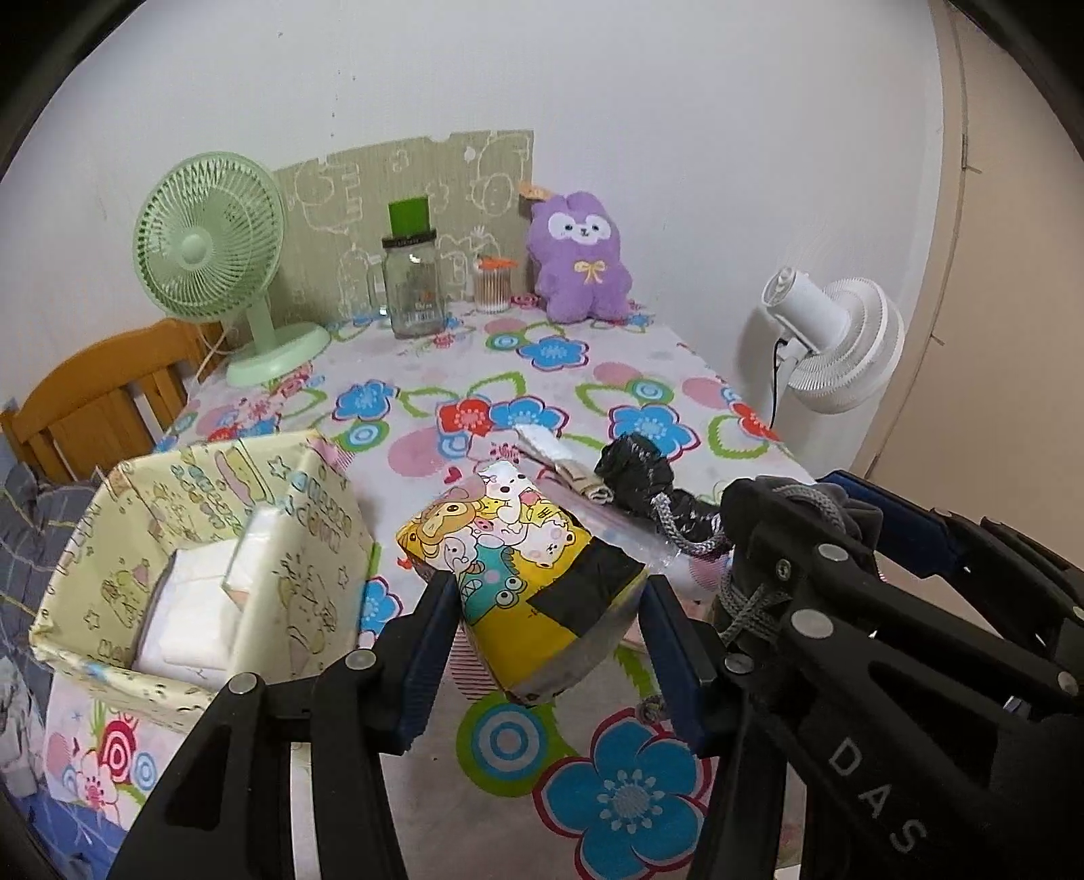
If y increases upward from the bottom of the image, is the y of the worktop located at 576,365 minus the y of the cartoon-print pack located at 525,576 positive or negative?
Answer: positive
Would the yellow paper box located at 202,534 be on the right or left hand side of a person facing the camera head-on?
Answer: right
